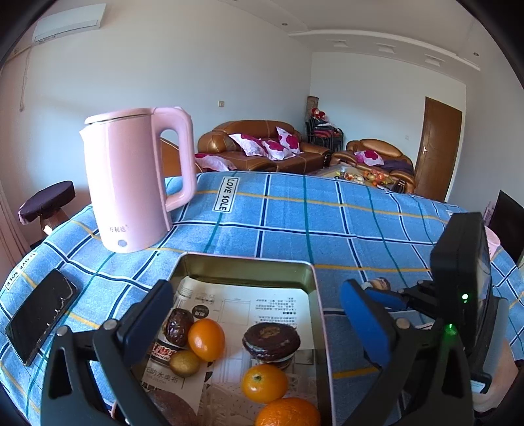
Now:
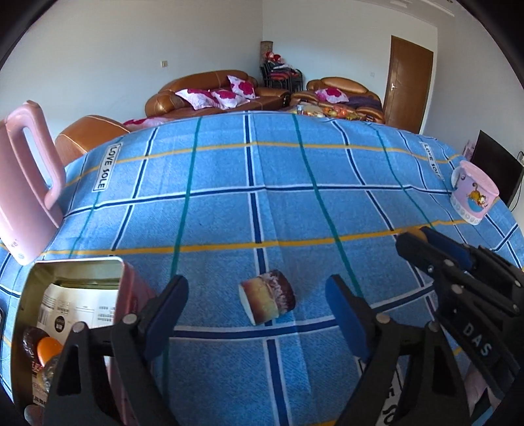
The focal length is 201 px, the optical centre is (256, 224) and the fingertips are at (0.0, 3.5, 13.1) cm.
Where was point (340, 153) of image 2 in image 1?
[395, 218]
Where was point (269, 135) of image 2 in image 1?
[353, 200]
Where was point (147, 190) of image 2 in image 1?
[273, 223]
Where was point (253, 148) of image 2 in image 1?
[345, 208]
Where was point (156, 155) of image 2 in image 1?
[274, 197]
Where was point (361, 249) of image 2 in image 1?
[411, 276]
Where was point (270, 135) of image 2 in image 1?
[354, 200]
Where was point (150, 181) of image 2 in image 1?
[273, 216]
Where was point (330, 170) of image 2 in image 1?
[390, 230]
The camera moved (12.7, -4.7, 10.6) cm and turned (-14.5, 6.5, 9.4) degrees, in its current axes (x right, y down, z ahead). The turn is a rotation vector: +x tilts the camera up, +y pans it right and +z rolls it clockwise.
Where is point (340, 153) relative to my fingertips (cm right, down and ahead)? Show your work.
In image 1: (395, 218)
Lens distortion: too large to triangulate
Estimated depth ~ 27.5 cm
Right of the camera ~ 13.0 cm
Down from the camera ~ -10.8 cm
Offset = (right, down, depth) - fingertips = (13.0, -10.8, 27.5) - (0.0, 3.5, 13.1) = (13.0, -14.3, 14.4) cm
Would the fingertips close on that exact spot? no
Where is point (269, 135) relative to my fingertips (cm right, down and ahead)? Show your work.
In image 1: (353, 200)
Lens distortion: too large to triangulate
Estimated depth ~ 27.8 cm
Right of the camera ~ 2.0 cm
Down from the camera ~ -13.3 cm
Offset = (right, down, depth) - fingertips = (2.0, -13.3, 27.8) - (0.0, 3.5, 13.1) = (2.0, -16.8, 14.7) cm
Would the fingertips close on that exact spot? no
